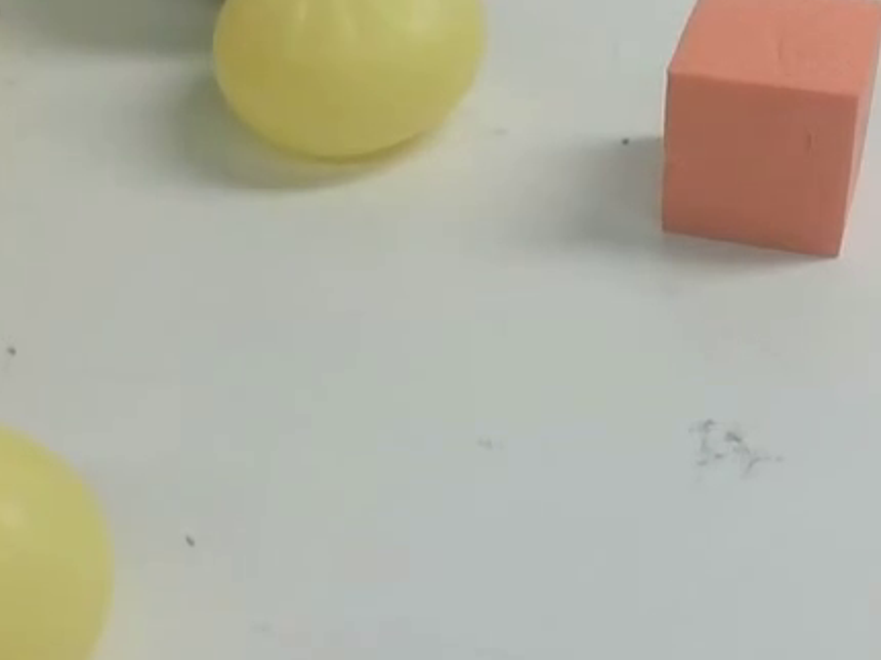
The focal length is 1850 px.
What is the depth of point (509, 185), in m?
0.363
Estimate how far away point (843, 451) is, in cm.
30.6
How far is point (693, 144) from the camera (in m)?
0.334
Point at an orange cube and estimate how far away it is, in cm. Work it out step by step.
Location: (775, 66)
Edge pixels: (666, 98), (866, 131)
Size in pixels = √((866 − 666)² + (131 − 98)²) = 203 px
Real size ≈ 3.5 cm
Depth = focal length × real size ÷ size in pixels = 1850 × 3.5 ÷ 203 = 31.9 cm
